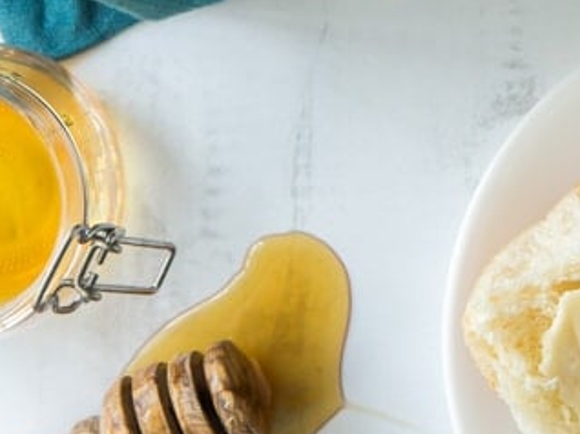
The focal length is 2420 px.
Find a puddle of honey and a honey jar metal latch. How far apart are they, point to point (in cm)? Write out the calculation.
Puddle of honey: at (276, 334), depth ≈ 62.8 cm
Honey jar metal latch: at (90, 267), depth ≈ 62.3 cm
Gap in the image plane ≈ 5.1 cm
Depth gap = 62.8 − 62.3 = 0.5 cm
Total distance = √(gap in the image plane² + depth gap²) = √(5.1² + 0.5²) = 5.1 cm
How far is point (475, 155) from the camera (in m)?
0.621
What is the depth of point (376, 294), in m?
0.625
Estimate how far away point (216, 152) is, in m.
0.627
